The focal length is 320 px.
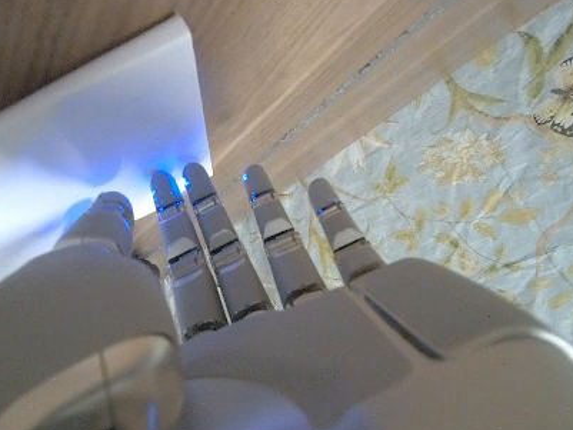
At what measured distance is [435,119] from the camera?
49.8 centimetres

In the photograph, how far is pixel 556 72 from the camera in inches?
17.35

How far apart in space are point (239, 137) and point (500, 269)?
0.44m

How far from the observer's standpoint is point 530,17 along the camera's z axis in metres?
0.43

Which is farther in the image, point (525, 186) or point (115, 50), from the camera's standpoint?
point (525, 186)

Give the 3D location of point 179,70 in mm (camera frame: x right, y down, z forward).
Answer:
(-40, -48, 114)

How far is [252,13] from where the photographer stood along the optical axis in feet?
0.44

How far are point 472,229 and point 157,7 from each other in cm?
51.0

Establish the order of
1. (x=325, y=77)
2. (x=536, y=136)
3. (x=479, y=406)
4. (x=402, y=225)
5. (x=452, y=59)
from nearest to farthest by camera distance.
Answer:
(x=479, y=406) → (x=325, y=77) → (x=452, y=59) → (x=536, y=136) → (x=402, y=225)

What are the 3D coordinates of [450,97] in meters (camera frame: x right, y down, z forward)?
(0.214, -0.143, 0.485)

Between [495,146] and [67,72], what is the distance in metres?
0.51

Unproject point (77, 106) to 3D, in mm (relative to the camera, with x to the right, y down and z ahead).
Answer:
(-70, -34, 98)

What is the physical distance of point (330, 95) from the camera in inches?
10.92

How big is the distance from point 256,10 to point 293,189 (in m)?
0.49

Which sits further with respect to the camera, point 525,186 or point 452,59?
point 525,186

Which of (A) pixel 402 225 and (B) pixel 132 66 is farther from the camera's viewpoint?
(A) pixel 402 225

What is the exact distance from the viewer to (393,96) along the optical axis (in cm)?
41.3

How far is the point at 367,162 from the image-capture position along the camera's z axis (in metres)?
0.55

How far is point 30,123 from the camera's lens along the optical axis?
9.1 cm

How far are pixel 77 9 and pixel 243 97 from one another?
11.2 cm

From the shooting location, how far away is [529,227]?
1.576ft

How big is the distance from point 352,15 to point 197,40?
0.09 meters

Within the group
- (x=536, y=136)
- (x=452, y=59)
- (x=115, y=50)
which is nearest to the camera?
(x=115, y=50)
